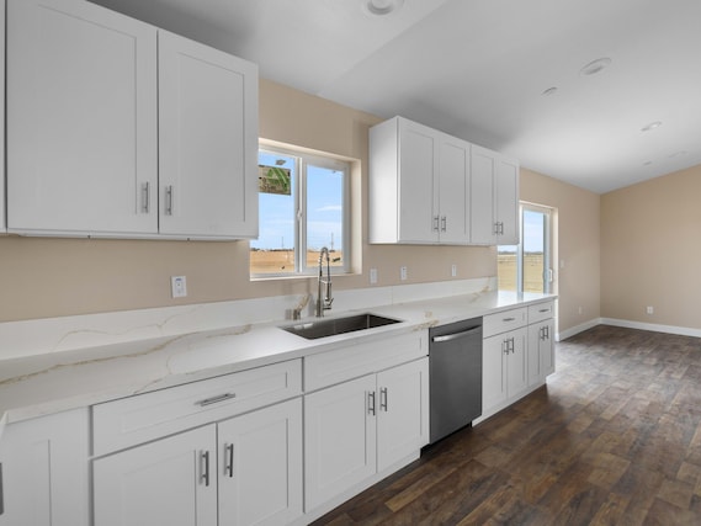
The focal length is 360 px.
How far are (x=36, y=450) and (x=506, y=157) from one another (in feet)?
12.7

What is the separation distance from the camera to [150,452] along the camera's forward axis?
1.31 meters

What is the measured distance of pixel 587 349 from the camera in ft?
16.2

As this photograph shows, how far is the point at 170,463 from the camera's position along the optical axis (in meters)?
1.35

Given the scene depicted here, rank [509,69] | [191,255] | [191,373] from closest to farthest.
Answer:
[191,373] → [191,255] → [509,69]

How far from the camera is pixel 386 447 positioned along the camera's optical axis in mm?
2102

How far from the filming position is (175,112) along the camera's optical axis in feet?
5.39

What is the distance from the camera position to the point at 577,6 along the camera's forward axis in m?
2.10

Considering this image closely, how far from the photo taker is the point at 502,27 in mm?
2156

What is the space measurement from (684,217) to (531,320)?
4.56 m

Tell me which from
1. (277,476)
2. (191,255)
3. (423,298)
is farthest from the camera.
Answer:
(423,298)

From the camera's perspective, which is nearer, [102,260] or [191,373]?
[191,373]

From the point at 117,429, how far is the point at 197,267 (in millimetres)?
971

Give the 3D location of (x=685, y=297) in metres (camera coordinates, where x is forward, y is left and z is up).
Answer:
(5.73, -5.34, -0.55)

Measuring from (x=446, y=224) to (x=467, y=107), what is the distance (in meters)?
0.99

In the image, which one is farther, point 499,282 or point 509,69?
point 499,282

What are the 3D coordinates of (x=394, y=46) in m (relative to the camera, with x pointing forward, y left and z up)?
(2.19, -0.27, 1.31)

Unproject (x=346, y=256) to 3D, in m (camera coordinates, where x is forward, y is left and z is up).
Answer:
(2.89, 0.03, 0.05)

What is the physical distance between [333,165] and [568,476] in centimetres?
259

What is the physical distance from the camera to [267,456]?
160 centimetres

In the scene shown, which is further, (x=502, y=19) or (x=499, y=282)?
(x=499, y=282)

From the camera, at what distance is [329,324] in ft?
8.07

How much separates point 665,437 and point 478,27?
3.13 meters
